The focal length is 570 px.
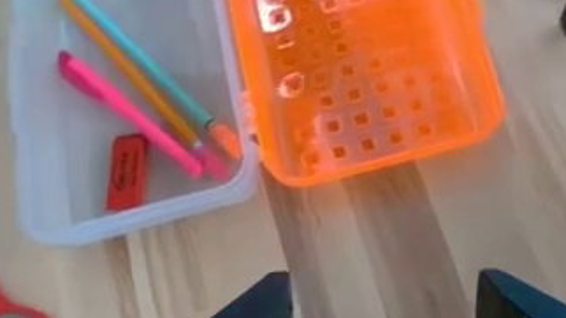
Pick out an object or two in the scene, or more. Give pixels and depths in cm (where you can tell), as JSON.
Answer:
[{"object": "small red eraser", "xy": [127, 171], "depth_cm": 35.0}, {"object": "clear plastic box", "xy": [50, 90]}]

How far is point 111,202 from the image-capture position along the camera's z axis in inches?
13.57

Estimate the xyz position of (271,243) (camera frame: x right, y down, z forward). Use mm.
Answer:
(-6, 48, 322)

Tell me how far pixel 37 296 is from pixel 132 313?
5.9 centimetres

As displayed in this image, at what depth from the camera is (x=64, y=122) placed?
377 millimetres

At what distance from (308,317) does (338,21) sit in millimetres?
183

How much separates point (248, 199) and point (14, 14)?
0.621 ft

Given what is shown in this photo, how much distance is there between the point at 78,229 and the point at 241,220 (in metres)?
0.087

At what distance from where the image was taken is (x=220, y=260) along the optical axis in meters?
0.323

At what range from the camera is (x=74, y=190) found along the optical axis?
35.7cm

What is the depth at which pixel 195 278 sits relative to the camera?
0.322 metres

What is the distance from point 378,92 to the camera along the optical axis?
1.113ft

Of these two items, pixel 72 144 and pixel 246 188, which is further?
pixel 72 144

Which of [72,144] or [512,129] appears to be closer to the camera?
[512,129]

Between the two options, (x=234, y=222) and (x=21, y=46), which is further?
(x=21, y=46)

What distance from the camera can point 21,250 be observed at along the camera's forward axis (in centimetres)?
35.0

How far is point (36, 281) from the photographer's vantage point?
0.340 meters

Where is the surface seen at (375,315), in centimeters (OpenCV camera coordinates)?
(5.0, 8.4, 29.6)
